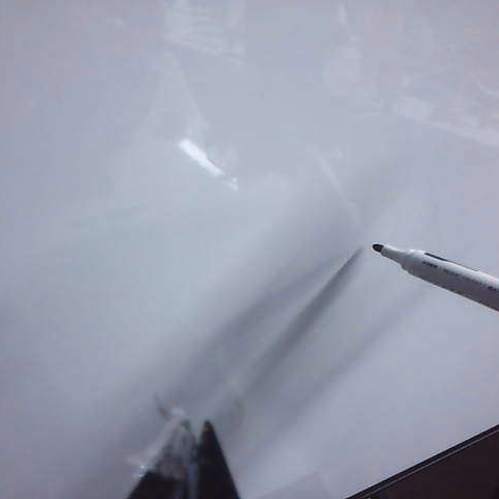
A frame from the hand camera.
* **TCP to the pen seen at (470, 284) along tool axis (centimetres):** 13.0
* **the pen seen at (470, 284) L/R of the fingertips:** right
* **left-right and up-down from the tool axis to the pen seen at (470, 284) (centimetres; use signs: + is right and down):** (12.0, 4.6)
